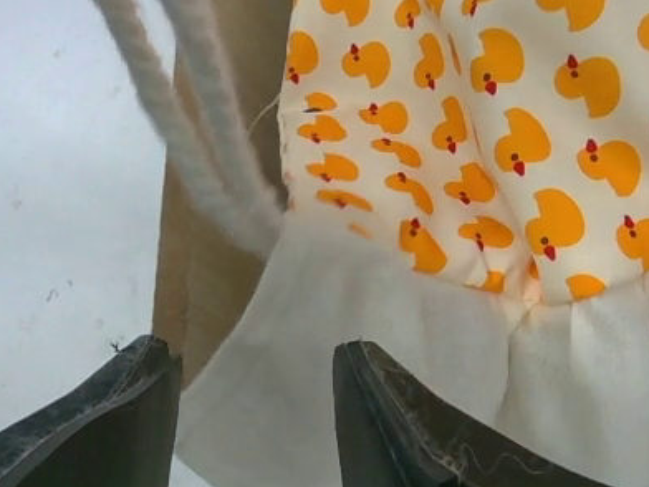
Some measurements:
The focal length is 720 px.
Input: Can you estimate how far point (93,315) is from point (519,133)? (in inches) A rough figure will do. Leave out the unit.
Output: 12
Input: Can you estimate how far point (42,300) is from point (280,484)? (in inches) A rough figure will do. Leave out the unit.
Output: 12
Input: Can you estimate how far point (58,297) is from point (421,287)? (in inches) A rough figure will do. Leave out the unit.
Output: 12
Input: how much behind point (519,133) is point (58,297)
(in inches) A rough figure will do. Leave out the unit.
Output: 10
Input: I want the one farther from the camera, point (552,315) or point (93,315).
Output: point (93,315)
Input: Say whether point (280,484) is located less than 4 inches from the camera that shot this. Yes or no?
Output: no
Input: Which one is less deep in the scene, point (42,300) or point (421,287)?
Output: point (421,287)
